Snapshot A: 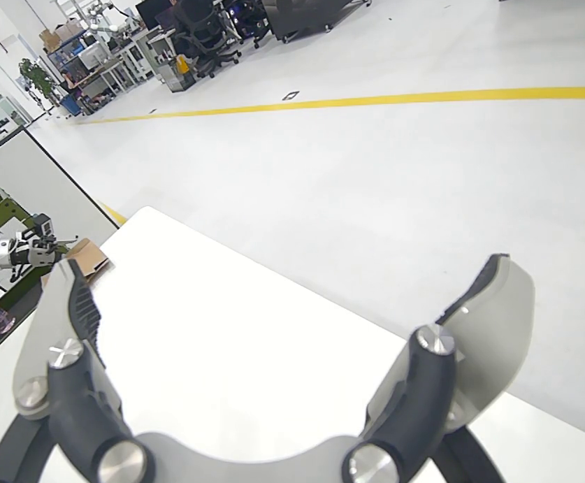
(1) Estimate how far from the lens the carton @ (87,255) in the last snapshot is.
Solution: Around 0.73 m.
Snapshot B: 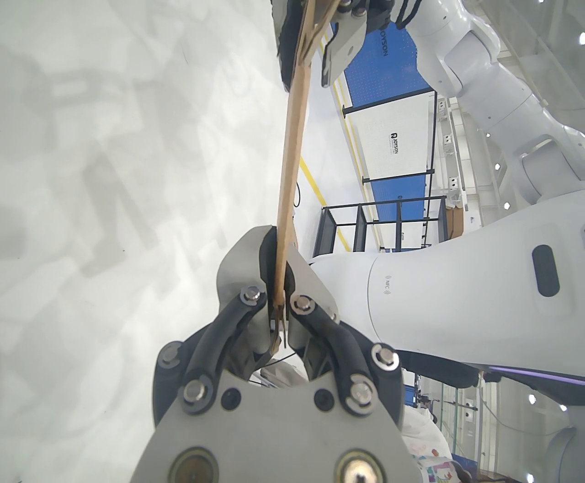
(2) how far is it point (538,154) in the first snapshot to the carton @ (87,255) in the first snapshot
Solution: Best guess: 1.57 m.
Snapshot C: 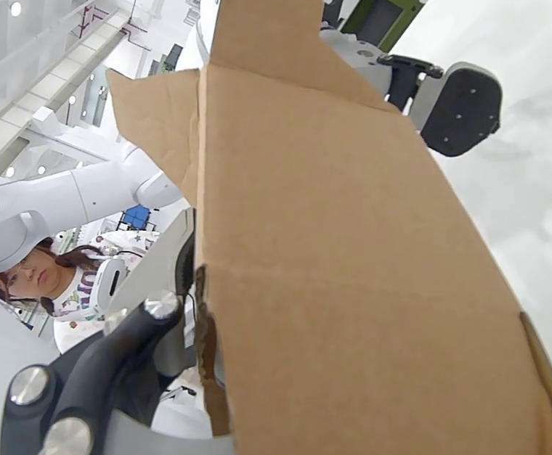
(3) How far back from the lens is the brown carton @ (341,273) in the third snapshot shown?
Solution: 0.08 m or so.
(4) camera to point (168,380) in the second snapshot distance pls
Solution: I'd say 0.07 m.
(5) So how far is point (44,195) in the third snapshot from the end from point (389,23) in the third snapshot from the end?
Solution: Roughly 3.21 m.
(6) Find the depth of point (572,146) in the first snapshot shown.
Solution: Depth: 1.25 m.
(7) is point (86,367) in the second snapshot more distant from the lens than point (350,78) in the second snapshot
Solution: No.
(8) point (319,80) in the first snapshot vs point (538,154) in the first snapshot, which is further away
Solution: Farther: point (319,80) in the first snapshot
